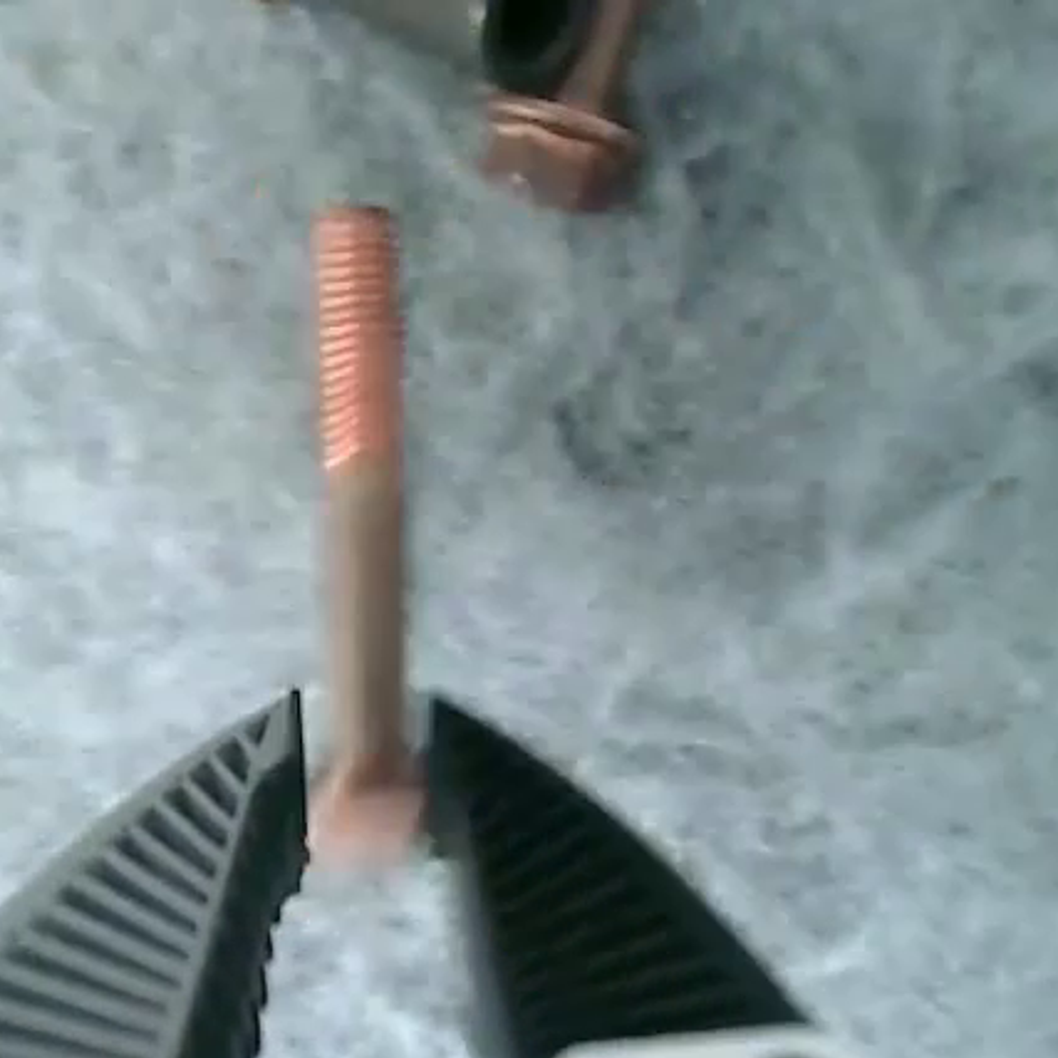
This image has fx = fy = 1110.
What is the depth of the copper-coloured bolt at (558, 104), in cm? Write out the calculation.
True span ~ 1.7 cm
Edges: (491, 102), (614, 106)
Span in pixels = sqrt((614 - 491)**2 + (106 - 102)**2) = 123 px
Depth = focal length * true span / span in pixels = 1110 * 1.7 / 123 = 15.3 cm
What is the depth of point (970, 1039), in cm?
18.2
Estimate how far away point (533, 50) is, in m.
0.148
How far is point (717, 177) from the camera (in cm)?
15.7
